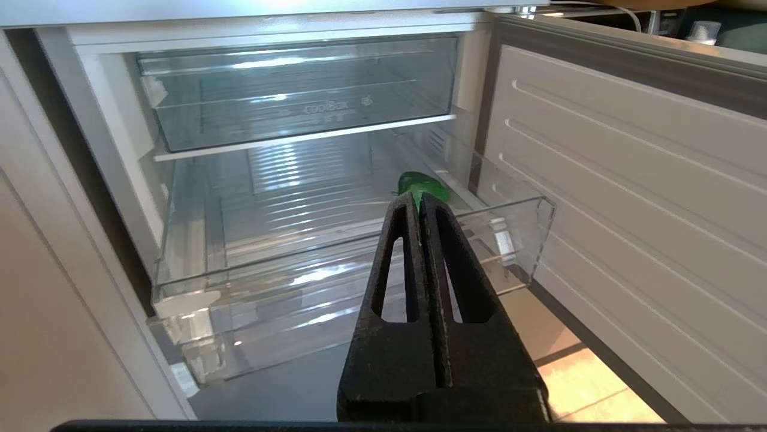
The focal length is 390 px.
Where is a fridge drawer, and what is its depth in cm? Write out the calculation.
Location: (243, 93)
Opposite edges: (149, 102), (452, 82)
Apparent span = sqrt((452 - 149)^2 + (102 - 82)^2) = 304 px
Physical span: about 43.3 cm
Depth = focal length * physical span / apparent span = 390 * 43.3 / 304 = 55.5 cm
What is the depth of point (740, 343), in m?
0.334
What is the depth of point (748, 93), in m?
0.298
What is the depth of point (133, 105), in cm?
46.0
